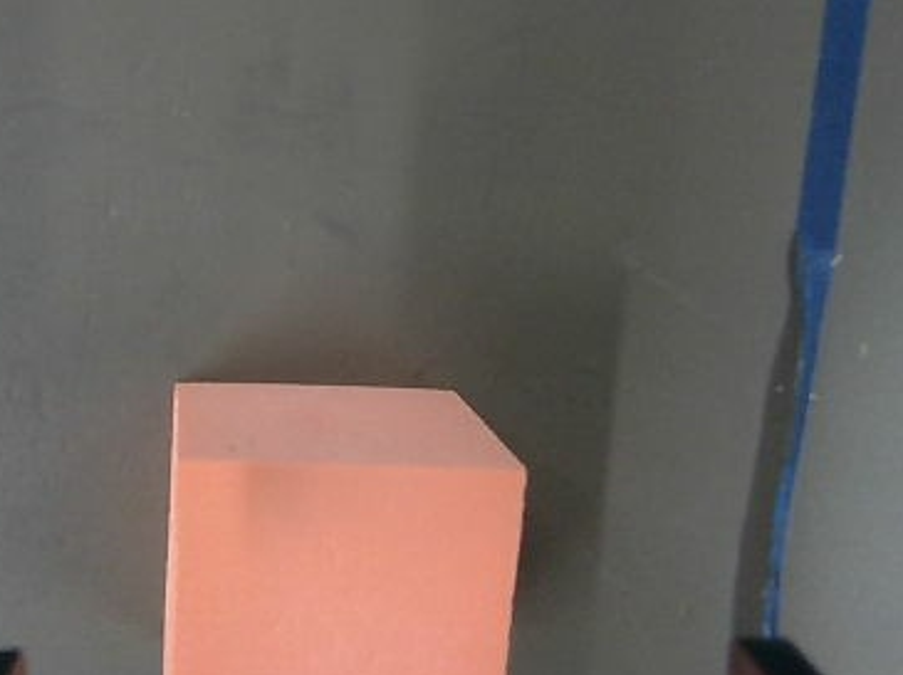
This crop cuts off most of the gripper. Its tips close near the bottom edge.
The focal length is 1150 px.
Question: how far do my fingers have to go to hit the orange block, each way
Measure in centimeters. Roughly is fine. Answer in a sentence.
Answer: The hand-frame displacement from the fingertips to the orange block is 0 centimetres left, 1 centimetre up and 4 centimetres forward.

